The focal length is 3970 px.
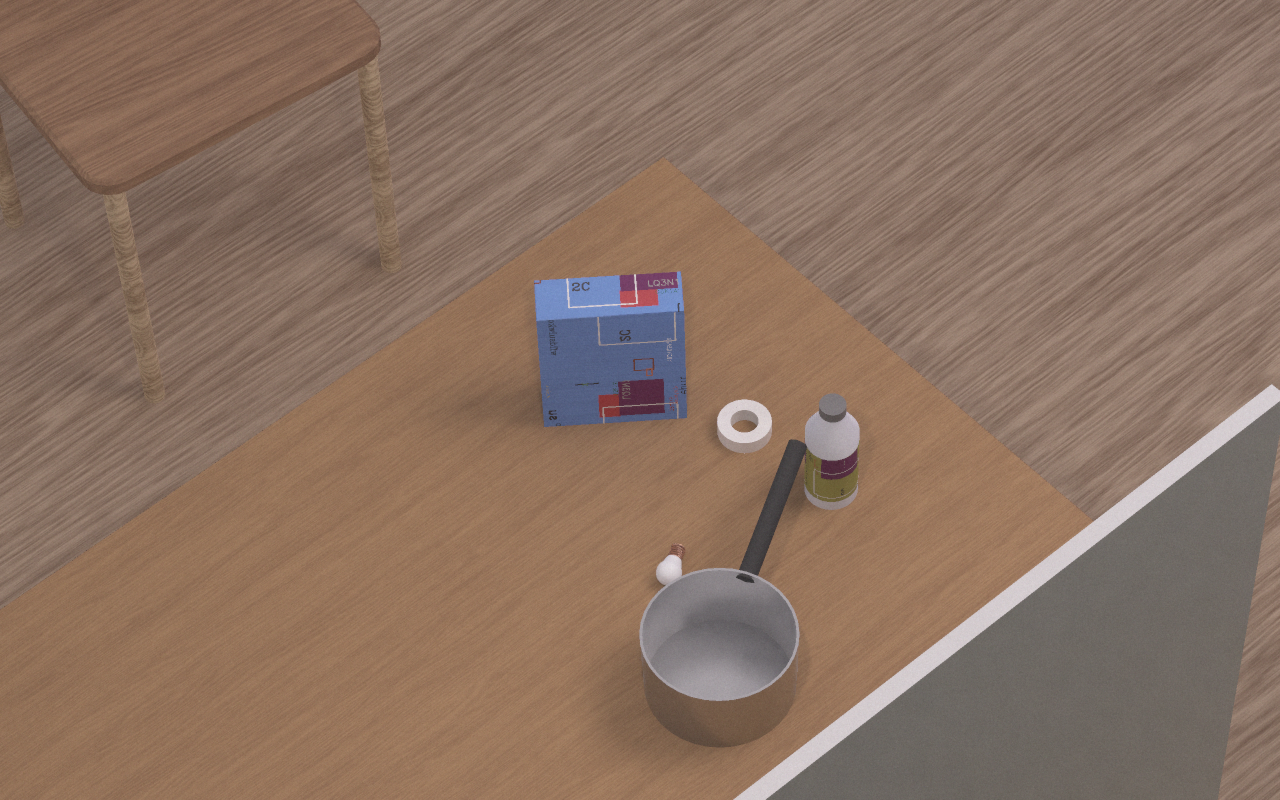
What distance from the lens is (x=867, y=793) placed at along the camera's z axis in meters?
3.855

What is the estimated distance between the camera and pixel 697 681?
168.82 inches

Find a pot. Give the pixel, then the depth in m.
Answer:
(725, 641), 4.318 m

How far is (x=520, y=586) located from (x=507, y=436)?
207 mm

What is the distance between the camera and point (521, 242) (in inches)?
216.20

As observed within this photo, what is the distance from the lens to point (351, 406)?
4532mm

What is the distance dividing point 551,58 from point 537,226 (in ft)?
1.029

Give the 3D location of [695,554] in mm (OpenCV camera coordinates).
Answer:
(61, 171, 4394)

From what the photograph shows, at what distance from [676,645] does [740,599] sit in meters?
0.087

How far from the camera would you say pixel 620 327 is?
4370 mm

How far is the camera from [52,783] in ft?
13.896

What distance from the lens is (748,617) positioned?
432.1 cm

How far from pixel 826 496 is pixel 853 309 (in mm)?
1027

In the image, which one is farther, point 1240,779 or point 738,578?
point 1240,779

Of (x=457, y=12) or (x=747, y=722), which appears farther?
(x=457, y=12)

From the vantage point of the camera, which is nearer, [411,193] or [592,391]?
[592,391]

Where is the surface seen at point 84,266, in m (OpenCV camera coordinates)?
(-0.767, -0.184, 5.486)

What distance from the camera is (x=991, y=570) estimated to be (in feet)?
14.341

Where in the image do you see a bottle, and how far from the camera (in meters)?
[831, 455], 4.345 meters
